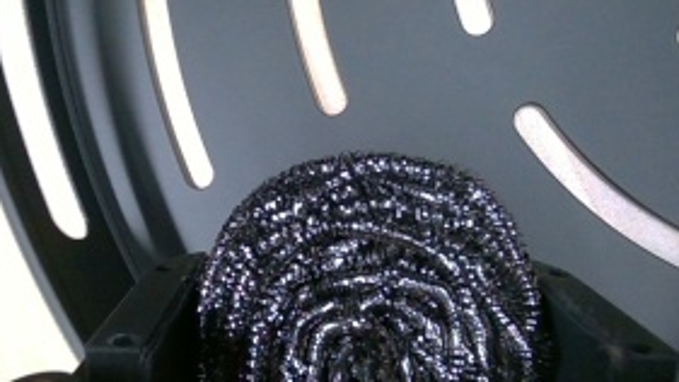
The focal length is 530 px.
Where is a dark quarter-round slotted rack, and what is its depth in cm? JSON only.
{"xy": [641, 155], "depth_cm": 12.7}
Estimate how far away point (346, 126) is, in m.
0.137
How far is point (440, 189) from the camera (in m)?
0.078
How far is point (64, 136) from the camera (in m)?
0.147
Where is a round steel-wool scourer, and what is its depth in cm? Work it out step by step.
Pixel: (375, 342)
Opposite edges: (204, 337), (542, 337)
Size in pixels = 542 − 204 = 338 px
Physical size ≈ 5.2 cm
Distance = focal length × physical size / size in pixels = 530 × 5.2 / 338 = 8.2 cm
